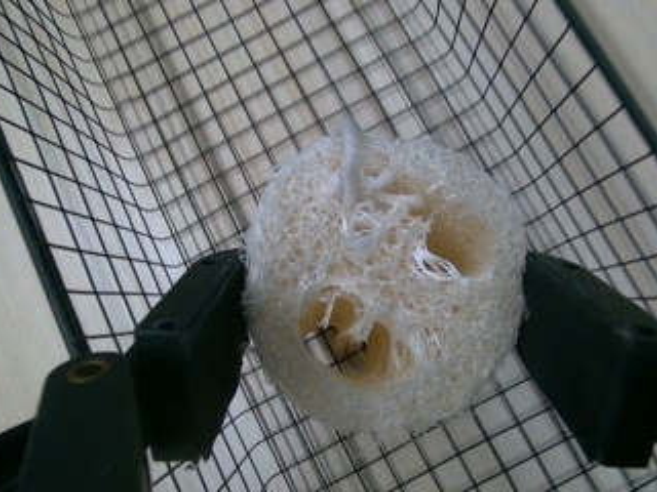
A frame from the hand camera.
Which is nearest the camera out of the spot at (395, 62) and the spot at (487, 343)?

The spot at (487, 343)

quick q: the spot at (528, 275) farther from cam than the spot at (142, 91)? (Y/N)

N

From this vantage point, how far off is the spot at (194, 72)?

~0.20 m

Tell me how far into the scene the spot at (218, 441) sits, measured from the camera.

~0.18 m

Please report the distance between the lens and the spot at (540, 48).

~0.19 m

